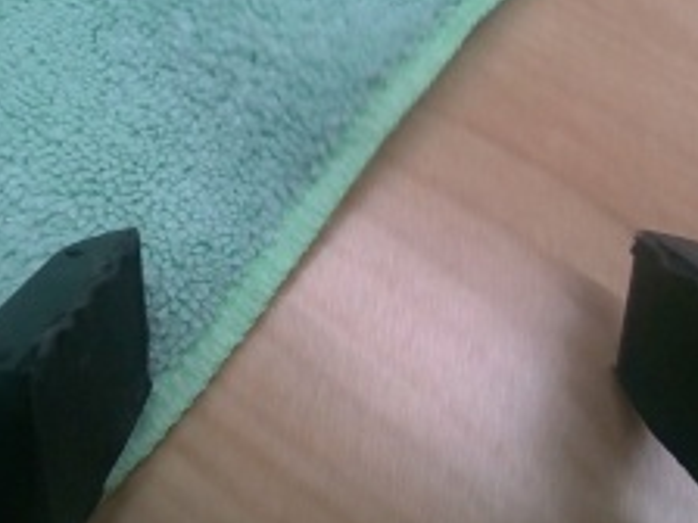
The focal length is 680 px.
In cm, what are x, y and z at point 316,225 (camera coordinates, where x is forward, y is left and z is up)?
(10.4, 0.5, 0.6)

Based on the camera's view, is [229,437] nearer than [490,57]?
Yes

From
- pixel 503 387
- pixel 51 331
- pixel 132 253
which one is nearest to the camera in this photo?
pixel 51 331

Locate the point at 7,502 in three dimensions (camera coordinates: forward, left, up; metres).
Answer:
(0.064, 0.032, -0.023)

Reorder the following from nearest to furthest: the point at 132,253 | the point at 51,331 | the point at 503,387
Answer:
the point at 51,331
the point at 132,253
the point at 503,387

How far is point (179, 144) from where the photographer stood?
0.342ft

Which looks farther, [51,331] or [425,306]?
[425,306]

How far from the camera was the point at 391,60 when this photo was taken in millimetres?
111

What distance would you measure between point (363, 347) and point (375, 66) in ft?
0.15

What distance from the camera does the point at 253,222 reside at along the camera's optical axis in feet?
0.33

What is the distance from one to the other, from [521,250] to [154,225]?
5.9cm

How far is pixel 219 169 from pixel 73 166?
0.075 feet

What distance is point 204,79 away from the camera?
10.9 cm

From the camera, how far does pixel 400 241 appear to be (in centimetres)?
11.3

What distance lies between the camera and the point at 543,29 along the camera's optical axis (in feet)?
0.42

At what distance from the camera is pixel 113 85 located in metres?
0.11

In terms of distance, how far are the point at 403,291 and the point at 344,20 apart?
0.05m

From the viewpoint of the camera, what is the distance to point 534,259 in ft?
0.37

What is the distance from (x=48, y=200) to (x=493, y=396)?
2.91 inches

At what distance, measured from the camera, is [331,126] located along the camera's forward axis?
105mm

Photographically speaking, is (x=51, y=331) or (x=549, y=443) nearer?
(x=51, y=331)

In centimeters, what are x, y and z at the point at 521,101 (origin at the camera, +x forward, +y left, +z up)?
(12.2, -3.1, 2.9)

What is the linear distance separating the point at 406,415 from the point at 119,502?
4.4cm
